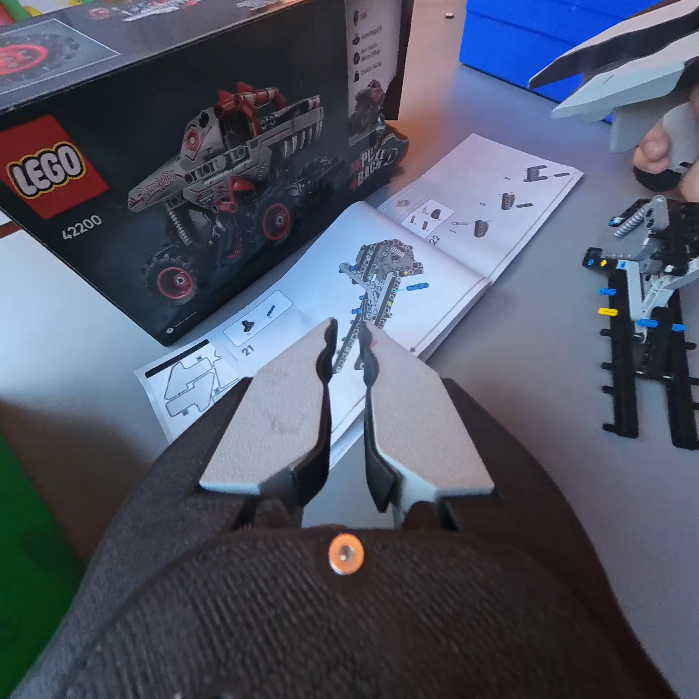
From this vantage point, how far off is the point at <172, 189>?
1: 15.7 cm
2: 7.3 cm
1

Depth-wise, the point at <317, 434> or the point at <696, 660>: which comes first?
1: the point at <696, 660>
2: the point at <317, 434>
2

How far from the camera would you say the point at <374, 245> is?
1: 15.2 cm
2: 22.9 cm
2

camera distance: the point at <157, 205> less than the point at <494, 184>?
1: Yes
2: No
1

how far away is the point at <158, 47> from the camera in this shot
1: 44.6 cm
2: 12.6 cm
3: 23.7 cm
2

